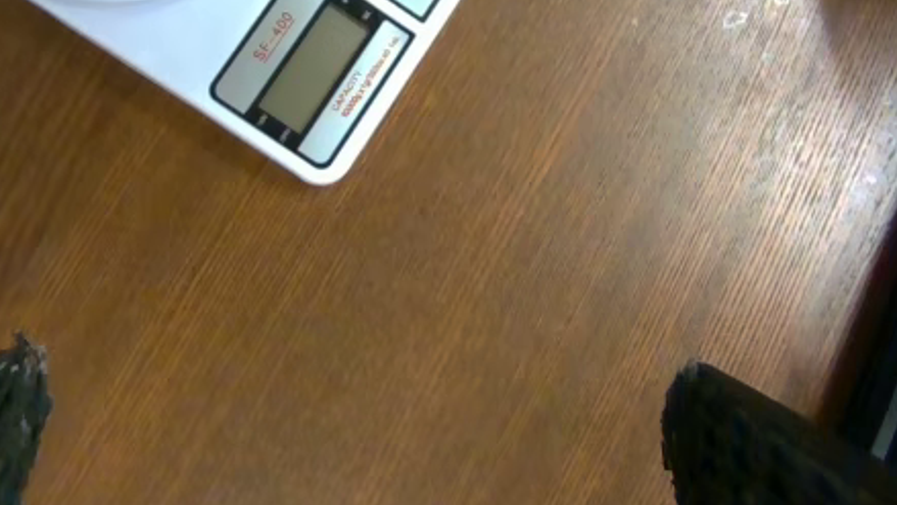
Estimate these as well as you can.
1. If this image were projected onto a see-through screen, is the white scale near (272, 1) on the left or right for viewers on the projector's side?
left
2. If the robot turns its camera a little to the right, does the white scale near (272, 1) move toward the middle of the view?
no
